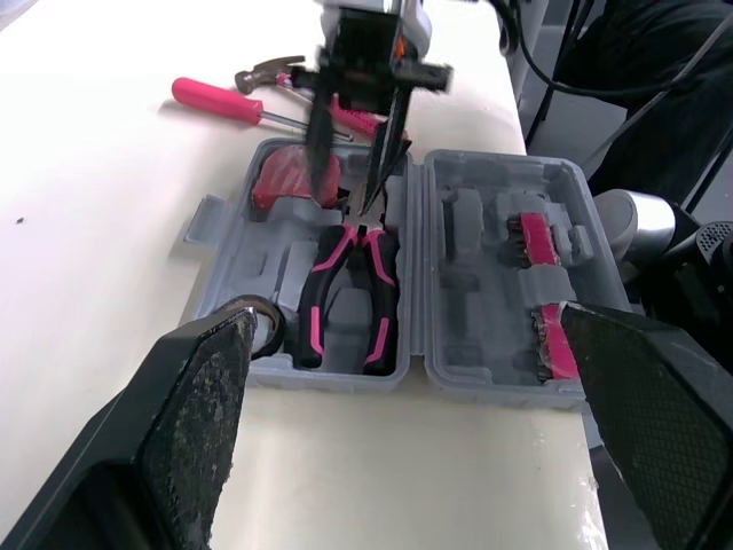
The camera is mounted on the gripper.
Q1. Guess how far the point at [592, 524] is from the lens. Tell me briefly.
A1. 20.5 cm from the camera.

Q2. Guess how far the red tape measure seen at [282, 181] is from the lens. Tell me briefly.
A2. 31.3 cm from the camera.

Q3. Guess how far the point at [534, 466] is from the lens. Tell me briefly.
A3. 21.8 cm from the camera.

